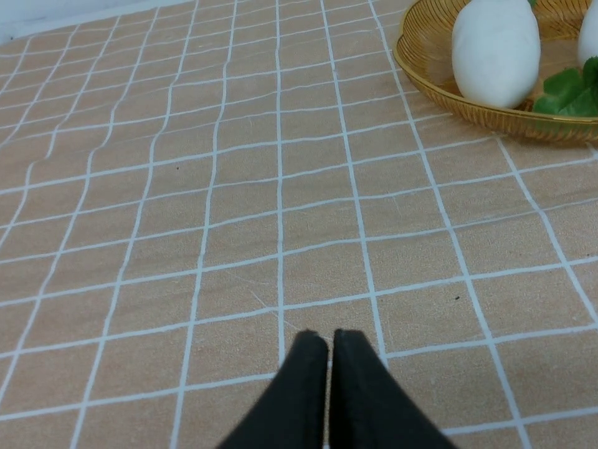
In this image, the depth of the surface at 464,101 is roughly 34.8 centimeters.
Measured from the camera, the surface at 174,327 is 29.6 centimeters away.
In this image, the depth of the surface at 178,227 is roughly 35.9 centimeters.
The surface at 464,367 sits 24.4 centimeters from the camera.
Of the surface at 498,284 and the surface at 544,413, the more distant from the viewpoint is the surface at 498,284.
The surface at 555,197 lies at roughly 31.2 centimeters from the camera.
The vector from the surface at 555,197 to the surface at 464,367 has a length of 12.5 centimeters.
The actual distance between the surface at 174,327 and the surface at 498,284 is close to 16.6 centimeters.
